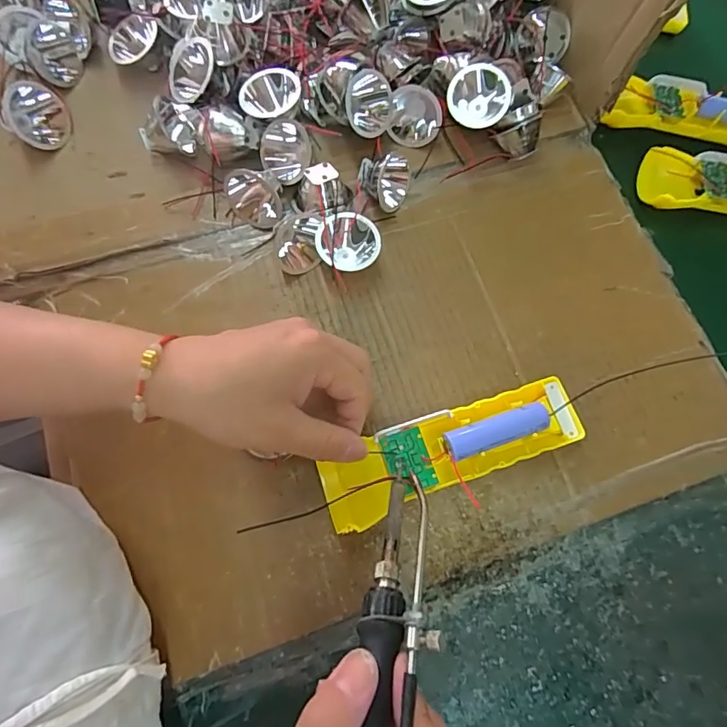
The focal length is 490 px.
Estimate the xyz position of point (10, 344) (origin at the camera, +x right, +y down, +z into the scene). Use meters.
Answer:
(-0.164, -0.010, 0.234)

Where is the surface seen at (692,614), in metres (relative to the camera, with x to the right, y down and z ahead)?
(0.189, 0.142, 0.288)

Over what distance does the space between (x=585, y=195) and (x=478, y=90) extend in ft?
0.365

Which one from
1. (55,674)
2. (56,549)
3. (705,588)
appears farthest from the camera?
(705,588)

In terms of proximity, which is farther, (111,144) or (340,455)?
(111,144)

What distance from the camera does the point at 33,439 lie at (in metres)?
0.330

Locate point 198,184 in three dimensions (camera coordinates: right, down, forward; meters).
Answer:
(-0.118, -0.130, 0.348)

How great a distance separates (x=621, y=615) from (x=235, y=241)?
338mm

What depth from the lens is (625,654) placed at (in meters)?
0.285

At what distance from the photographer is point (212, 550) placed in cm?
29.9

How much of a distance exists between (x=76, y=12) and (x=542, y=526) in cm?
48.4

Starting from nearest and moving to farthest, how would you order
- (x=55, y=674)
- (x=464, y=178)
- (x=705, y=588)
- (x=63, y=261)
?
(x=55, y=674) → (x=705, y=588) → (x=63, y=261) → (x=464, y=178)

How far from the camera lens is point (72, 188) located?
337mm

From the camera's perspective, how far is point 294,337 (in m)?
0.248

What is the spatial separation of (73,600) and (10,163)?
0.957 feet

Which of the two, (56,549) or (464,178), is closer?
(56,549)

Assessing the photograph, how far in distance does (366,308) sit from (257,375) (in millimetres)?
124

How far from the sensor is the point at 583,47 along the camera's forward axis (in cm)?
34.6

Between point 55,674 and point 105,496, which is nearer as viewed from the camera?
point 55,674

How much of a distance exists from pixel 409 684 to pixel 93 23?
0.469 metres

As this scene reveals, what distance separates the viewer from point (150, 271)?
340mm

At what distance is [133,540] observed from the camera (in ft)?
0.978

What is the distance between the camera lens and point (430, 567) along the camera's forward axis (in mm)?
296
